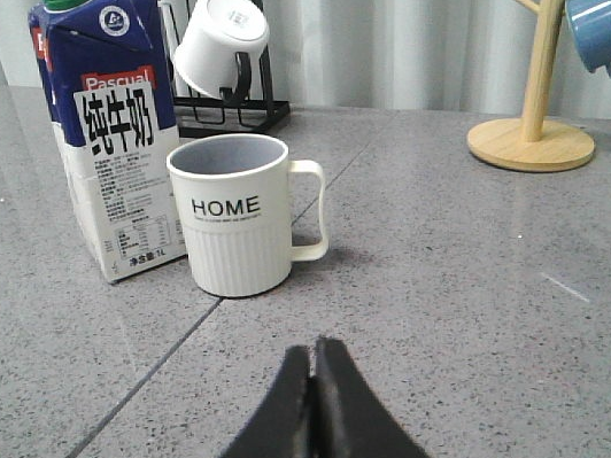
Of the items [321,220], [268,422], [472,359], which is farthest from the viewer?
[321,220]

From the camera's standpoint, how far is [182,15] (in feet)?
2.479

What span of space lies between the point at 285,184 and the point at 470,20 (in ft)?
1.499

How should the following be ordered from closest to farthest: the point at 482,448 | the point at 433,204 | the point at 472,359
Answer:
the point at 482,448 → the point at 472,359 → the point at 433,204

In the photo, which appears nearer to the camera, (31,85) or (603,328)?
(603,328)

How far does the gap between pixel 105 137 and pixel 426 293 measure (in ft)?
0.796

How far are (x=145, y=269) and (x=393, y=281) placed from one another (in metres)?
0.190

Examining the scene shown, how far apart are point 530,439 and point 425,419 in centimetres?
5.1

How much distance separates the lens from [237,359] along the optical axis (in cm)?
34.4

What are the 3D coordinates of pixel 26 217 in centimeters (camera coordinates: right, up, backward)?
(-26.2, 1.1, -53.9)

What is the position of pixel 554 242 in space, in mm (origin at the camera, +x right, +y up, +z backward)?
(194, -11, -443)

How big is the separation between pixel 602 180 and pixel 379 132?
0.257 metres

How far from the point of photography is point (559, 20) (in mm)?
542

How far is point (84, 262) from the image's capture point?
460 millimetres

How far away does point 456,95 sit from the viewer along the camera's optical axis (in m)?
0.760

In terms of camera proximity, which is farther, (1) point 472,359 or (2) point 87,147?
(2) point 87,147

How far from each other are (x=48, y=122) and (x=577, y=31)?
0.675 m

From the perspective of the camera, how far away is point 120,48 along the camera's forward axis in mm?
363

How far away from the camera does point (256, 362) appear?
0.342 m

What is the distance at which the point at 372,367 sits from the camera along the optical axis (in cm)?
33.0

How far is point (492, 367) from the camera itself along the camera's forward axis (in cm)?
32.5

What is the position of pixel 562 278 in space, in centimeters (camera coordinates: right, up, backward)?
(18.1, -3.5, -40.0)

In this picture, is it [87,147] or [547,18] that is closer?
[87,147]
